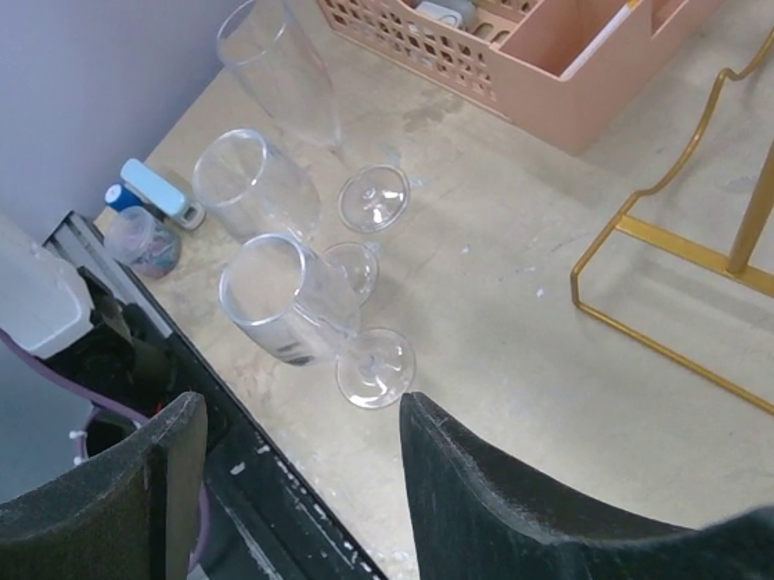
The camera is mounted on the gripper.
Q1. Which way should the end effector shift to line up with the peach organizer located at [503, 68], left or right?
A1. right

Q2. How far does the hand need to go straight ahead to be even with the peach organizer located at [503, 68], in millimetres? Just the number.
A2. 356

